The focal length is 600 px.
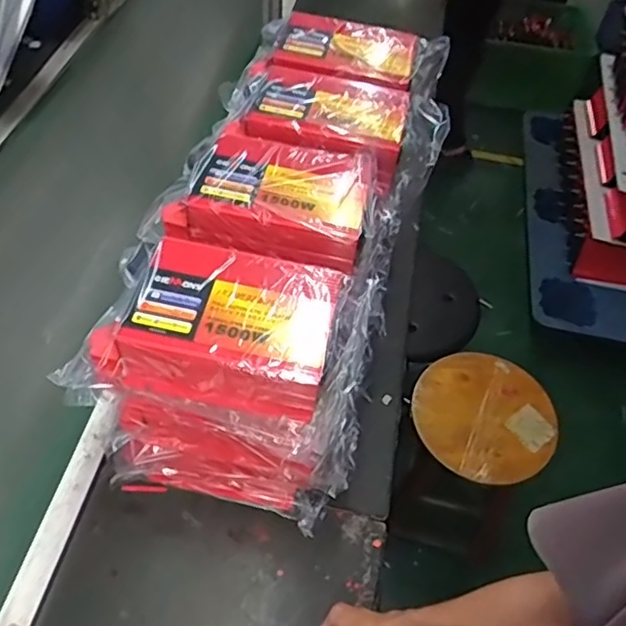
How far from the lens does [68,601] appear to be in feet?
2.328

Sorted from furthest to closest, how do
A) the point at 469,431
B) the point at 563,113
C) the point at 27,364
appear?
the point at 563,113
the point at 469,431
the point at 27,364

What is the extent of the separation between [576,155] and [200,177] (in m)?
1.765

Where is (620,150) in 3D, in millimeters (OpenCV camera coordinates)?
(922, -486, 1797)

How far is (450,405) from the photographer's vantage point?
48.41 inches

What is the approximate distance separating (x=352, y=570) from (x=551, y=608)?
0.350m

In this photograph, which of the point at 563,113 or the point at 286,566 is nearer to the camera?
the point at 286,566

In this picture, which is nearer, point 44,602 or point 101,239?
point 44,602

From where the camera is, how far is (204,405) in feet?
2.088

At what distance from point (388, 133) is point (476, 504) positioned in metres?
0.932

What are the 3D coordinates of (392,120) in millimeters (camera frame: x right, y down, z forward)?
(108, -262, 816)

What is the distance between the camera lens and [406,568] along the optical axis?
155.8 centimetres

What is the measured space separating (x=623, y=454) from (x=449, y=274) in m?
0.791

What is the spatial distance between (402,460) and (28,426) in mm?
785

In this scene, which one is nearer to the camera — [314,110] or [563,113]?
[314,110]

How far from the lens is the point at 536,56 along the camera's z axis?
2.338 metres

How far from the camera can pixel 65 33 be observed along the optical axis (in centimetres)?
142.4

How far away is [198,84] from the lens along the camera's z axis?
1.774 metres

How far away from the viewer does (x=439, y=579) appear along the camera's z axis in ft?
5.108

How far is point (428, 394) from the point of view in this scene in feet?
4.053

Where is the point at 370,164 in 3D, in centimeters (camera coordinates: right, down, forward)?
(7.2, -18.5, 74.8)

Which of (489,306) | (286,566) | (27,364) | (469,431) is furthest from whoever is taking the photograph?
(489,306)

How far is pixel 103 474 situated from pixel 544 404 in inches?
35.24
